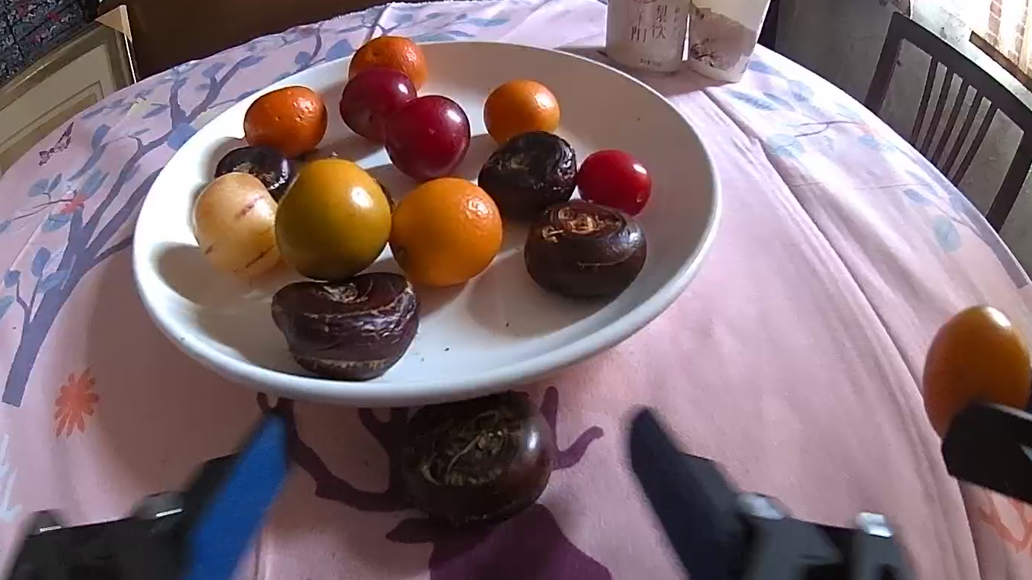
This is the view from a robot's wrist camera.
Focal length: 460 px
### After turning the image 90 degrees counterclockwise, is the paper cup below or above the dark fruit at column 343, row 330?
above

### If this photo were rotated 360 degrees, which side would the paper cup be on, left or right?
right

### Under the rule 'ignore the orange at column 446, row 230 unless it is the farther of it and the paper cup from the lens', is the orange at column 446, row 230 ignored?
yes

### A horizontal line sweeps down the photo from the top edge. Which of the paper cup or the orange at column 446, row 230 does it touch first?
the paper cup

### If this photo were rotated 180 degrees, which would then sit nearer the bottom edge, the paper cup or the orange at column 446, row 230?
the paper cup

